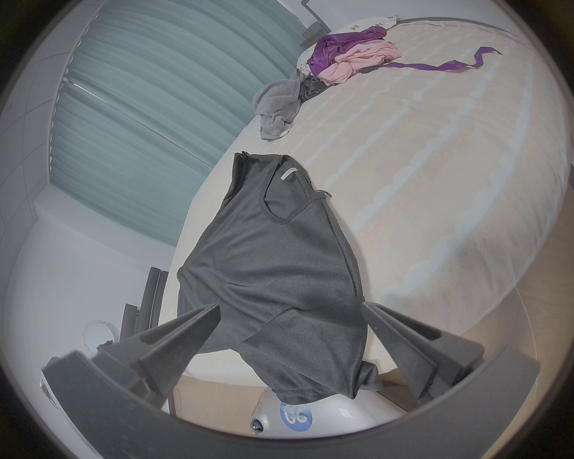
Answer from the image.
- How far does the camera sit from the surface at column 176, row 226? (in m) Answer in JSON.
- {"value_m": 2.056}
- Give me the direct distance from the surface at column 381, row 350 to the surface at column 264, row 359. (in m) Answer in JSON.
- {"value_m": 0.125}
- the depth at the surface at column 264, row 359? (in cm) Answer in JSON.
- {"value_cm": 14.5}
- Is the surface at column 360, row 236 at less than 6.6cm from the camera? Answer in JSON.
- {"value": false}
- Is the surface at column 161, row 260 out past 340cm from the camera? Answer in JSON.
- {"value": false}
